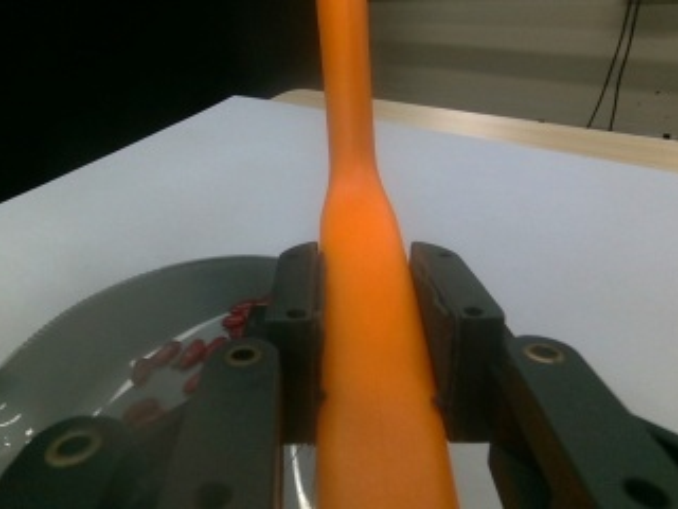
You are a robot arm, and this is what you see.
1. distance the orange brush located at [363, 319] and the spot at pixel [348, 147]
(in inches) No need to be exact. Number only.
3
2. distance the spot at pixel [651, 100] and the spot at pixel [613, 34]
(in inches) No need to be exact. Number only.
8
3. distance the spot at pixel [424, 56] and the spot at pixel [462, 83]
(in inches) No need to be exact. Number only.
6
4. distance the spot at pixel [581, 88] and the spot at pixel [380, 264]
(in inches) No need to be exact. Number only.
55
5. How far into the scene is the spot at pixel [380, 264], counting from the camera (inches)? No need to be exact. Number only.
4
